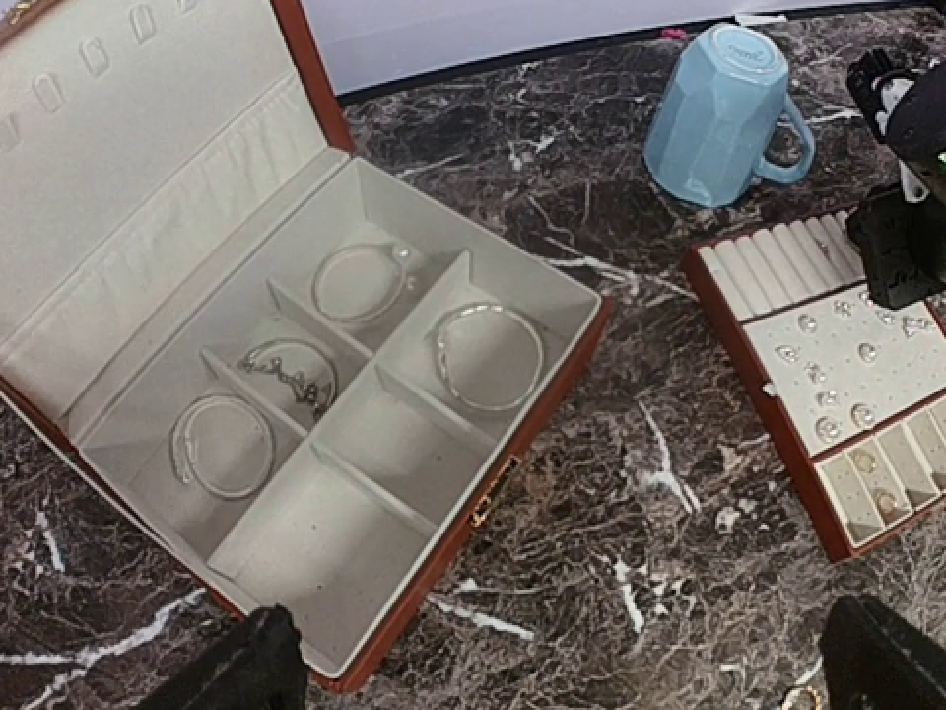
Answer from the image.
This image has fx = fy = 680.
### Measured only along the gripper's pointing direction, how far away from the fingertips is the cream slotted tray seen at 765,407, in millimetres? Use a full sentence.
Along where the gripper points, the separation between its tips and the cream slotted tray seen at 765,407 is 256 millimetres.

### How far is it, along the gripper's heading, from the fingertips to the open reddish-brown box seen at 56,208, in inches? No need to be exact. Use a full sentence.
Along where the gripper points, the separation between its tips and the open reddish-brown box seen at 56,208 is 7 inches.

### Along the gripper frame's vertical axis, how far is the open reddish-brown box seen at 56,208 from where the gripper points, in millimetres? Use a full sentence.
The gripper's vertical error to the open reddish-brown box seen at 56,208, expressed in its own frame, is 22 millimetres up.

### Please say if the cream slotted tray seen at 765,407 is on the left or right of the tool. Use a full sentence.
With respect to the fingers, the cream slotted tray seen at 765,407 is located on the right.

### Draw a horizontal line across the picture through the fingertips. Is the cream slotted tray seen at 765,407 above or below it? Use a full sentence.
In the picture, the cream slotted tray seen at 765,407 is above the fingertips.

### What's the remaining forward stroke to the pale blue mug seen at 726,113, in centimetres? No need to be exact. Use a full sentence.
The along-axis distance from the fingertips to the pale blue mug seen at 726,113 works out to 35 centimetres.

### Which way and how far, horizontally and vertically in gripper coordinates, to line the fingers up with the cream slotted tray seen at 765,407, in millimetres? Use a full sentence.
In the tool frame, pointing the fingers straight at the cream slotted tray seen at 765,407 calls for a shift of 121 millimetres right and 129 millimetres down.

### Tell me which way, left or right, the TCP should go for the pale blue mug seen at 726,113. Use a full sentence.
To grasp the pale blue mug seen at 726,113, the jaws have to slide right.

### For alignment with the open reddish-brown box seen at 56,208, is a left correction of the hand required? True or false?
true

